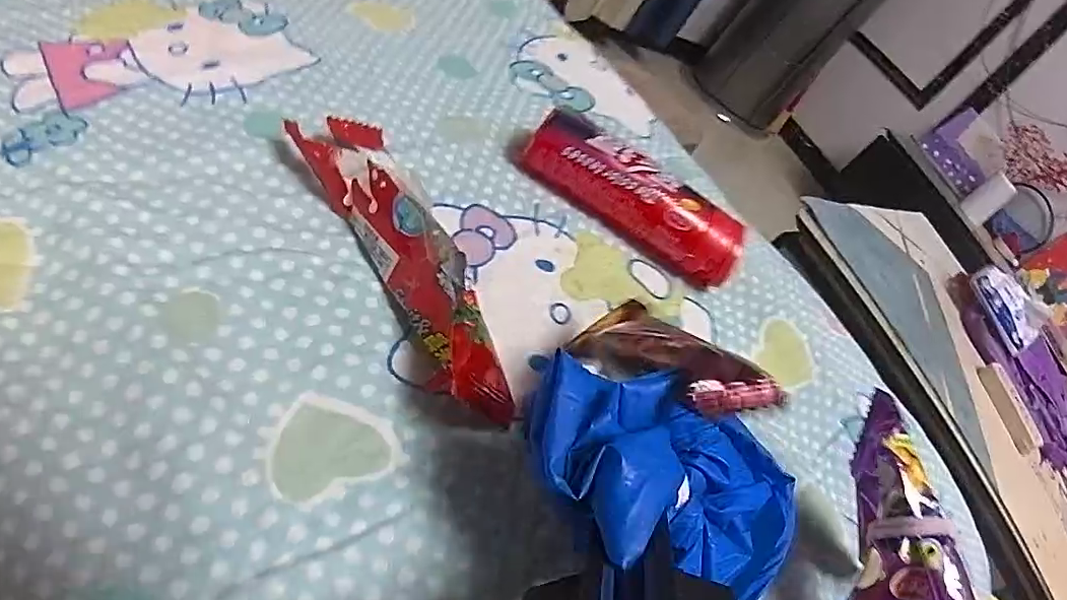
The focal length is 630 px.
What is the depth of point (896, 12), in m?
1.90
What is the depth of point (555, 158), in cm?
22.3
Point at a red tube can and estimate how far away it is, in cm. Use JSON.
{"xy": [631, 212], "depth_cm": 23.2}
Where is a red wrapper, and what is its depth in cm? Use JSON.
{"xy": [417, 278], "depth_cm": 15.4}
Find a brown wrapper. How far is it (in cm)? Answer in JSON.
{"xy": [681, 360], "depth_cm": 15.1}
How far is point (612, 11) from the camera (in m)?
1.74
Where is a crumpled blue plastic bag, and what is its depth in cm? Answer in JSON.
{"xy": [673, 481], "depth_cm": 12.3}
